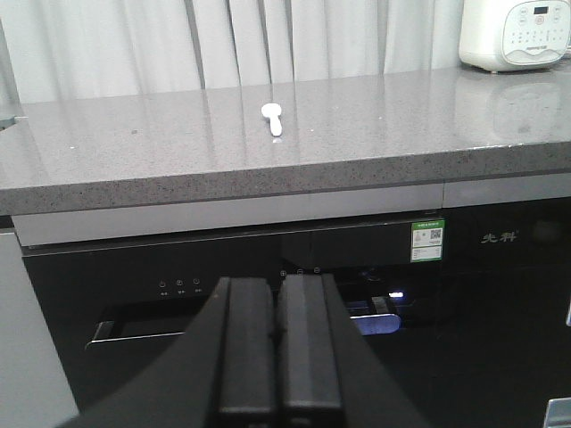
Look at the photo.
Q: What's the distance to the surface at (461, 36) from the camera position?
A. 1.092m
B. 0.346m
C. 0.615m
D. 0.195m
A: A
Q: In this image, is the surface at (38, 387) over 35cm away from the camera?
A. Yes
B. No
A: A
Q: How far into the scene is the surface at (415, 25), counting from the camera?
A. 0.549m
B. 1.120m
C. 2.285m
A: B
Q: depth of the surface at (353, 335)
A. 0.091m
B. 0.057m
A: A
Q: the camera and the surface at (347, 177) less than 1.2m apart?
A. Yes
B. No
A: A
